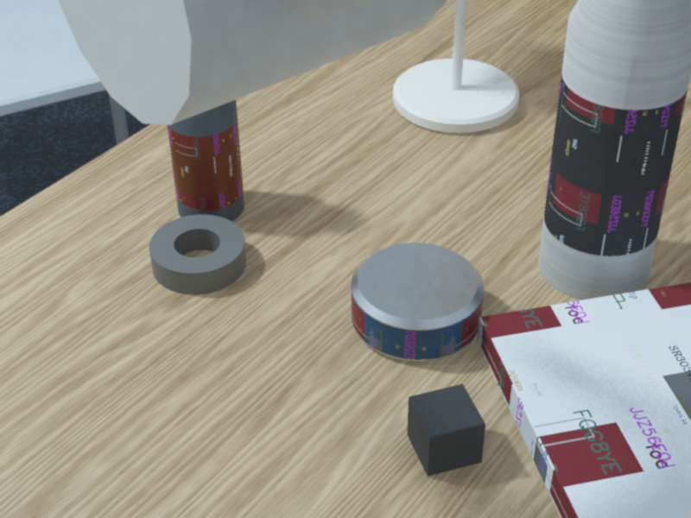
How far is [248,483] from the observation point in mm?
648

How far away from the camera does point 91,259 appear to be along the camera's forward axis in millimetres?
808

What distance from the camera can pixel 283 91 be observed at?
986mm

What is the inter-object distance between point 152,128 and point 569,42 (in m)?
0.391

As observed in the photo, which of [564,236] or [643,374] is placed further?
[564,236]

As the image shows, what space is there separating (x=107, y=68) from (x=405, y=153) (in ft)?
1.801

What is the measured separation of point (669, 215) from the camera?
84.2cm

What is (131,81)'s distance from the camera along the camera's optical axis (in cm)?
36.3

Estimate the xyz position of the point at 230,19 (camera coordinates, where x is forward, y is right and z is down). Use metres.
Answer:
(0.323, -0.033, -0.068)

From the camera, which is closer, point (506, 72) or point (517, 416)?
point (517, 416)

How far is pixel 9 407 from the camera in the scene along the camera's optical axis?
0.696 m

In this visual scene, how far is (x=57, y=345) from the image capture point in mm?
739

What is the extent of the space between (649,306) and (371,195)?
0.233 meters

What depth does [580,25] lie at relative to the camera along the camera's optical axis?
0.667 metres

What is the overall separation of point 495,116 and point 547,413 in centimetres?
33.8

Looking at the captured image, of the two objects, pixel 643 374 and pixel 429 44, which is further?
pixel 429 44

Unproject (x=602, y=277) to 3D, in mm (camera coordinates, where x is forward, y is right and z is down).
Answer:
(753, 169, 12)
